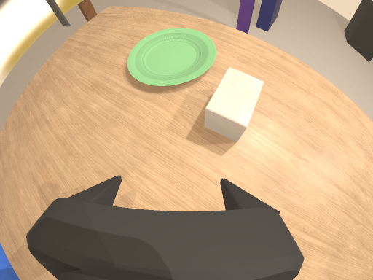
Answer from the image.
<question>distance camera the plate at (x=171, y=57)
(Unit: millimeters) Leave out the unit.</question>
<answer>288</answer>
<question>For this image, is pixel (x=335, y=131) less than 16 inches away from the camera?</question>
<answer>yes</answer>
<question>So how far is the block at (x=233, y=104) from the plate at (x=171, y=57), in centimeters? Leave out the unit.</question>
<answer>17.8</answer>
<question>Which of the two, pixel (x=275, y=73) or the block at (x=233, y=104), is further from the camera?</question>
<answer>pixel (x=275, y=73)</answer>
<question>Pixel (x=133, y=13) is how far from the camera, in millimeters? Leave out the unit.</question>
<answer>381</answer>
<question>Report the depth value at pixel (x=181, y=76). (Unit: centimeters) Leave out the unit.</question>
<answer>25.9</answer>
